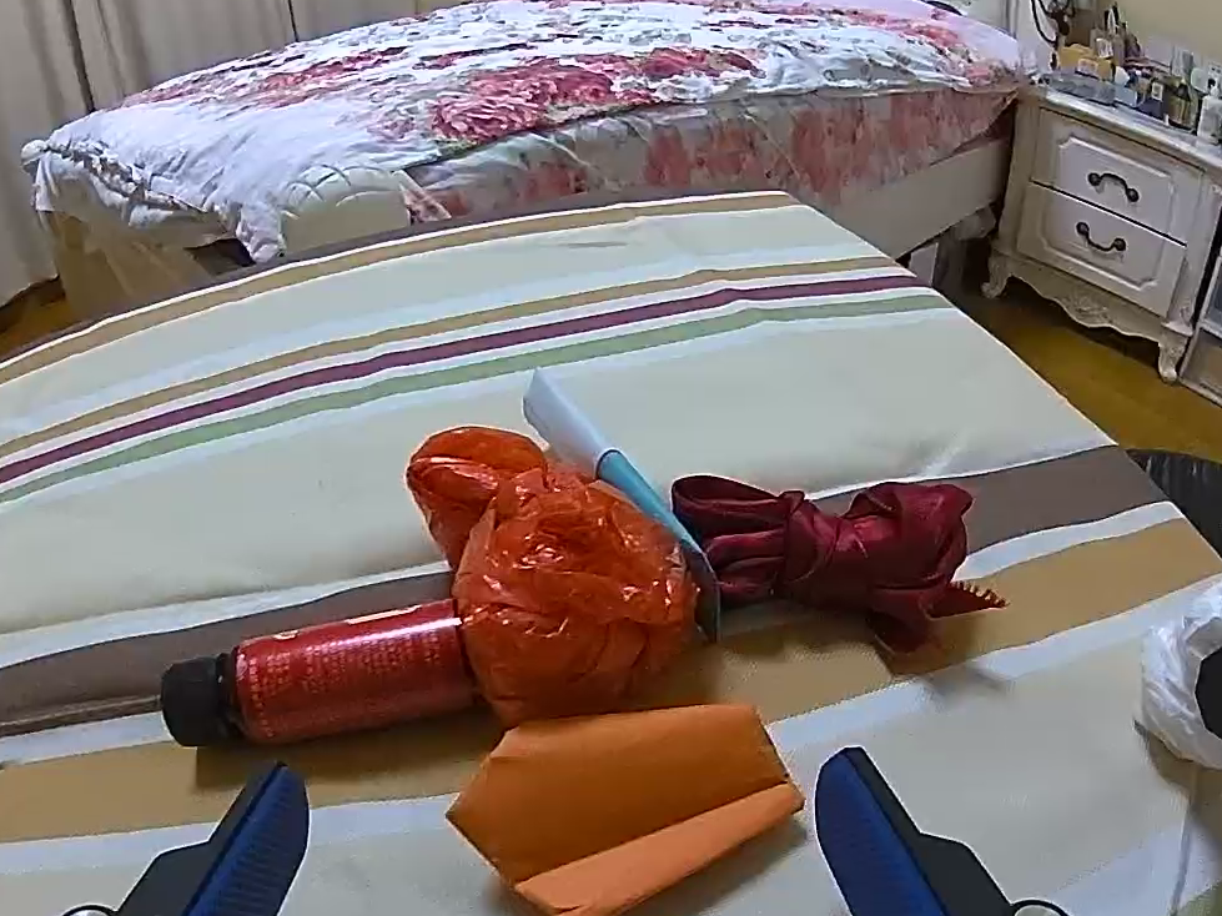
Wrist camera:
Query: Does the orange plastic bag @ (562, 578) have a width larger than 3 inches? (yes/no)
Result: No
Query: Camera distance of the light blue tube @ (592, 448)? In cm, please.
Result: 18.9 centimetres
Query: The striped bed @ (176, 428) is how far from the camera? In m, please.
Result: 0.259 metres
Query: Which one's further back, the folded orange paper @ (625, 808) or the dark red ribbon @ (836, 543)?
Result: The dark red ribbon
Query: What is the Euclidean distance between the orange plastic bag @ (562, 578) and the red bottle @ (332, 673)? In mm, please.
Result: 52 millimetres
